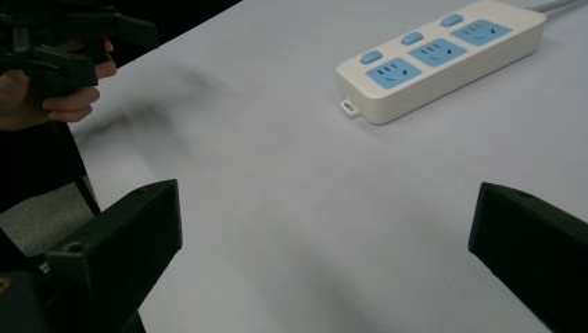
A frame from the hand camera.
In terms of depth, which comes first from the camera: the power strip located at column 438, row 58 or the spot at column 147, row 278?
Pretty sure it's the spot at column 147, row 278.

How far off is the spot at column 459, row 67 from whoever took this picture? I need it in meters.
Somewhere near 0.238 m.

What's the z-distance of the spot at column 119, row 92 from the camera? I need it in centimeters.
Its depth is about 44.5 cm.

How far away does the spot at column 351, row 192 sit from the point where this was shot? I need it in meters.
About 0.216 m from the camera.

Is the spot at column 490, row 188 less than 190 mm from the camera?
Yep

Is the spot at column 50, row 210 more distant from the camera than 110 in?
Nope

